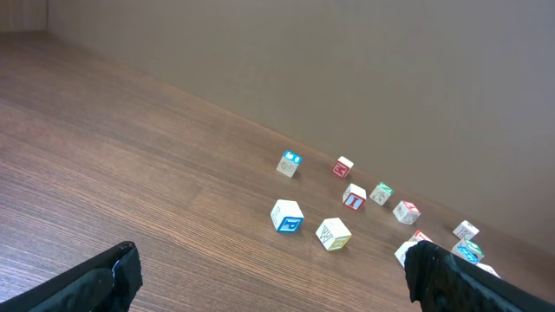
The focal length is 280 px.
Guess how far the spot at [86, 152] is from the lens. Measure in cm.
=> 34.2 cm.
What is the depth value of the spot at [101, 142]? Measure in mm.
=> 368 mm.
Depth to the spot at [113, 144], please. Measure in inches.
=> 14.7 in.
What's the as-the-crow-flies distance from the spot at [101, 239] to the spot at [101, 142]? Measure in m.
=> 0.161 m.
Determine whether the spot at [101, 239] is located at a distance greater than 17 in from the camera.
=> No.
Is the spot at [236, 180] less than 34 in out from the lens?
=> Yes.
